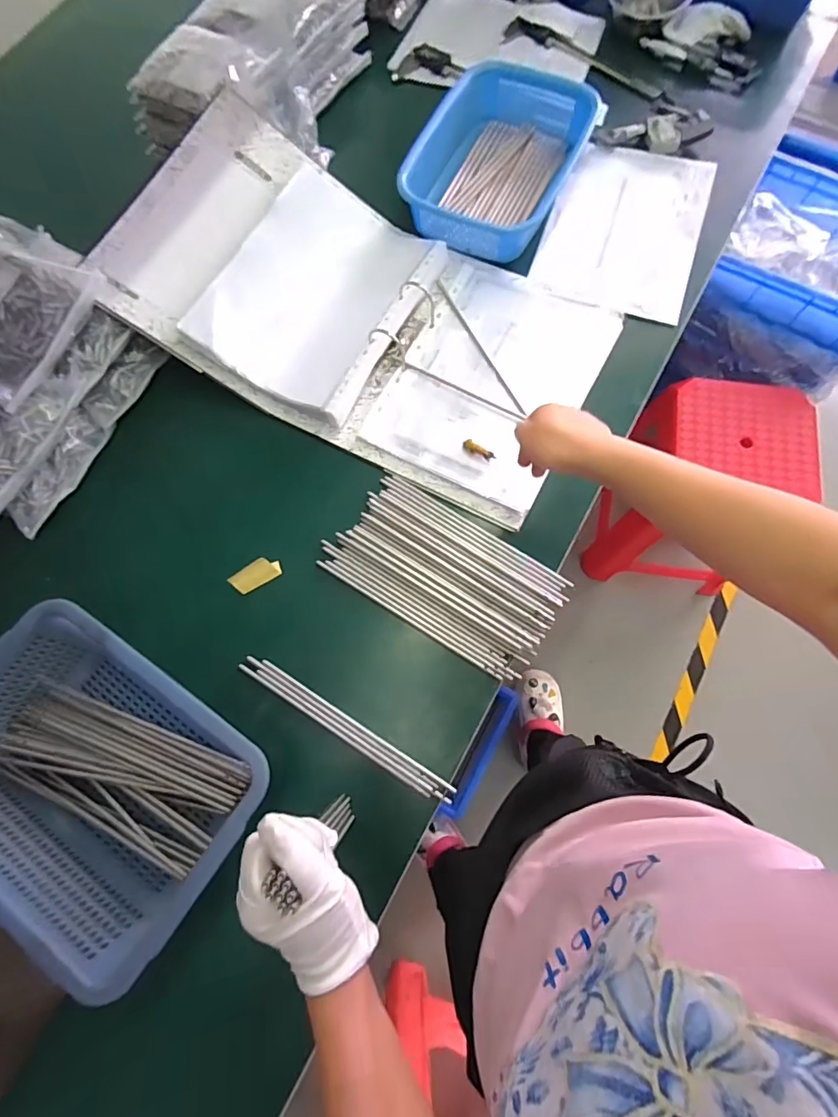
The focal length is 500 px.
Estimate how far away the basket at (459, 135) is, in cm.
71.1
